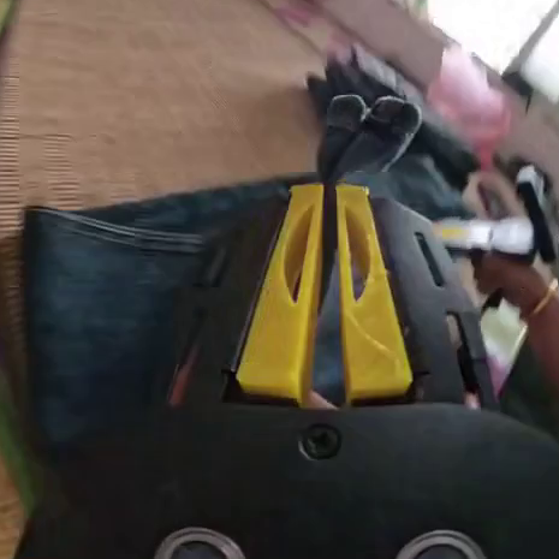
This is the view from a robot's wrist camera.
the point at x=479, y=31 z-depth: 170.2 centimeters.
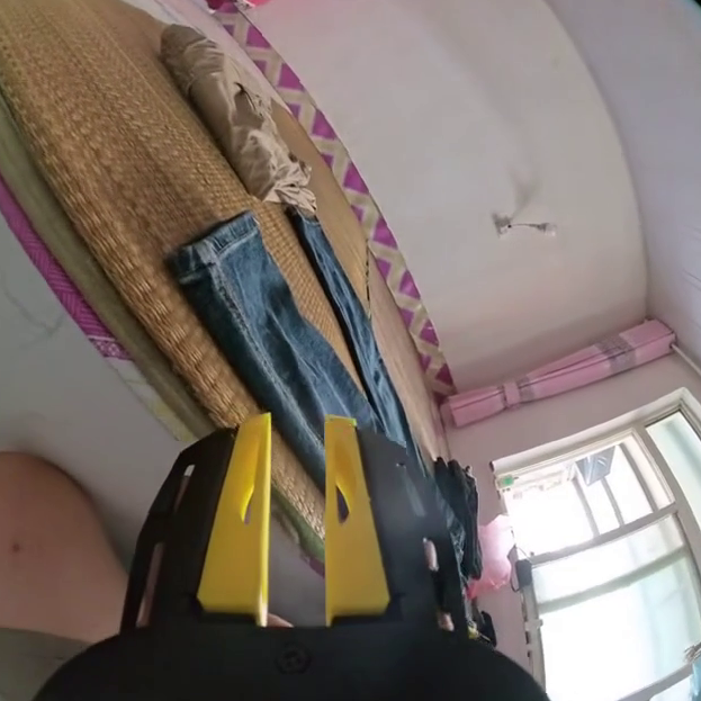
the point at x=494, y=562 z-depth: 194.3 centimeters.
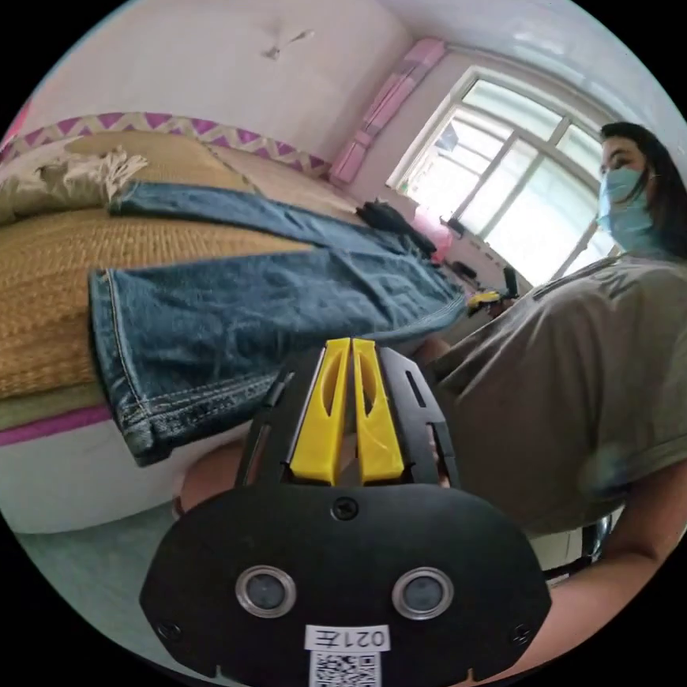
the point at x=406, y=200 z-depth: 267.4 centimeters.
